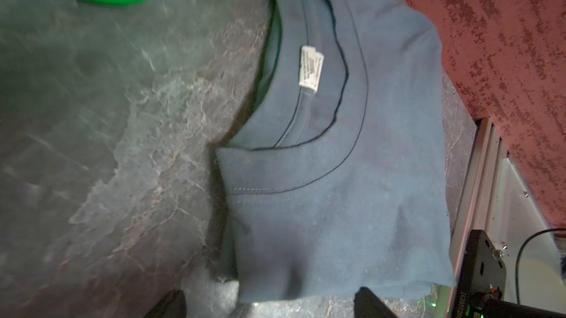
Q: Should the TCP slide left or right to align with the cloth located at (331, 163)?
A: Right
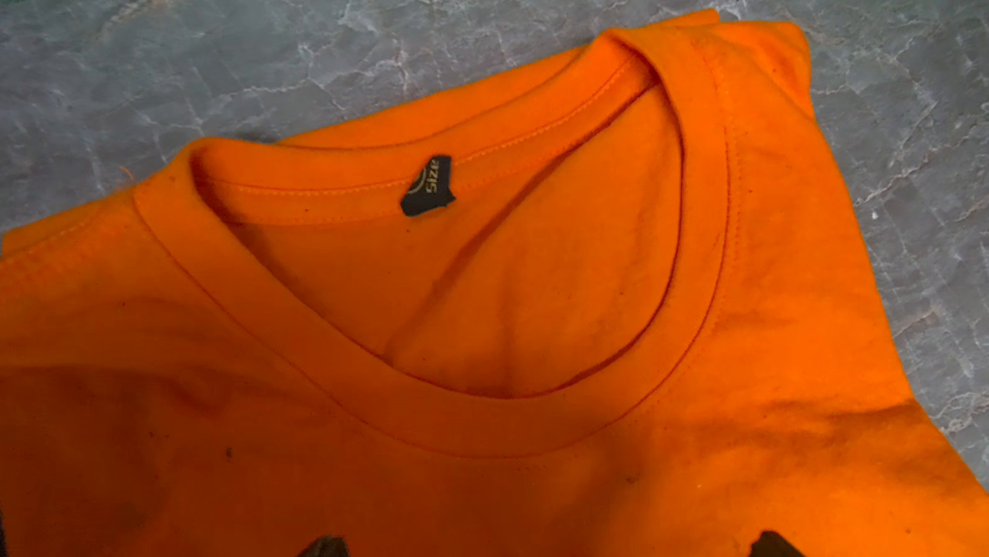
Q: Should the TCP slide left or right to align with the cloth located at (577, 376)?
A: Right
